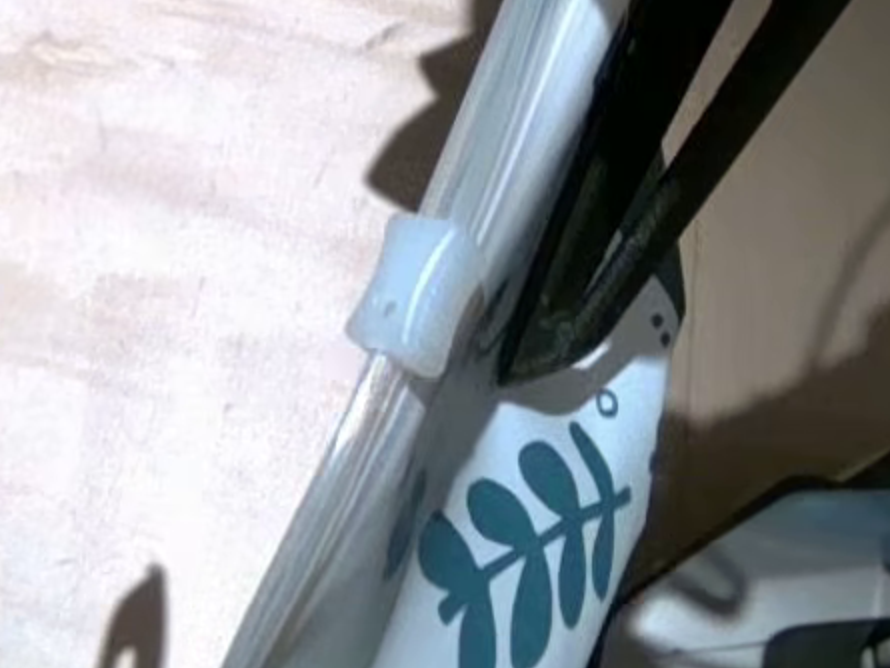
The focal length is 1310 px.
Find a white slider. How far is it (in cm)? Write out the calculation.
Position in the image: (421, 295)
Edge pixels: (392, 361), (451, 220)
Apparent size = sqrt((451 - 392)^2 + (361 - 220)^2) = 153 px
Physical size: about 1.3 cm
Distance = focal length * physical size / apparent size = 1310 * 1.3 / 153 = 11.1 cm
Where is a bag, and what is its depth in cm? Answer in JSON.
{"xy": [525, 543], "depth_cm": 15.2}
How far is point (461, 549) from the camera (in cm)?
14.5
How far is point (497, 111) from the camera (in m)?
0.116
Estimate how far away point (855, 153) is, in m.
1.112
